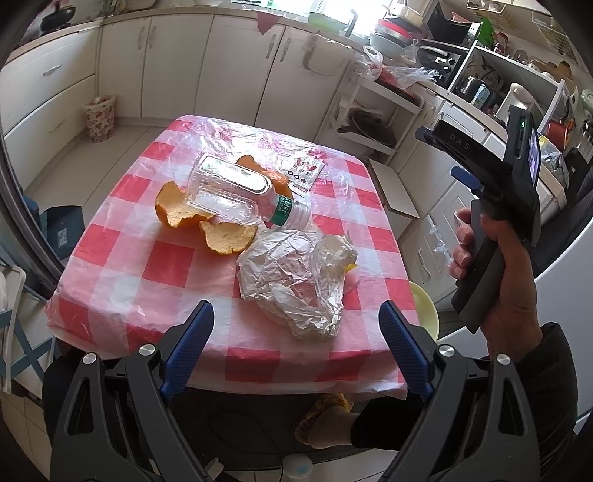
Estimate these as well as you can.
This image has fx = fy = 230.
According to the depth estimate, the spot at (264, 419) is 478 mm from the camera.
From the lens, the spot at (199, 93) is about 992 mm away.
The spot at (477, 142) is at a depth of 138 mm.
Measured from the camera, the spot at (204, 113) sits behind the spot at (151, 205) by 811 mm.
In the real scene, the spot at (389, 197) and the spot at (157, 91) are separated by 1361 mm, point to point.
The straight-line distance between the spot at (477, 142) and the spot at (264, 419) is 707 mm.
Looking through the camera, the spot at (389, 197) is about 871 mm away.
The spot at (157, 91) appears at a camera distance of 920 mm.
